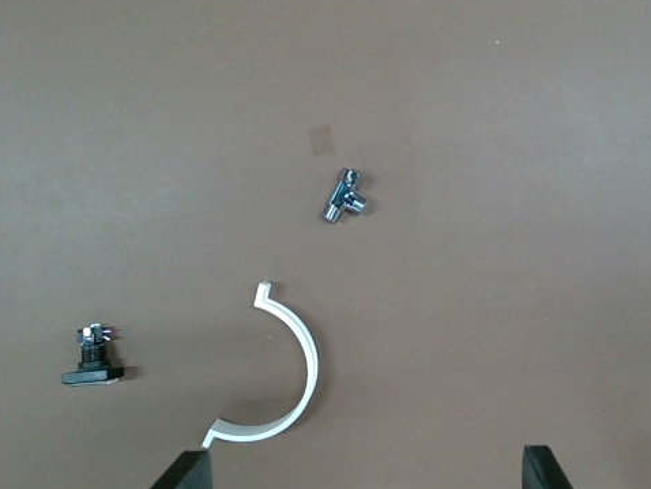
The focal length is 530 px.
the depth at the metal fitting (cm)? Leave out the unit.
56.4
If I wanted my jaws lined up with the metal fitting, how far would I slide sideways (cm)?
left 4.9
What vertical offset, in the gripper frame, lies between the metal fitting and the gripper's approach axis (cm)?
up 9.3
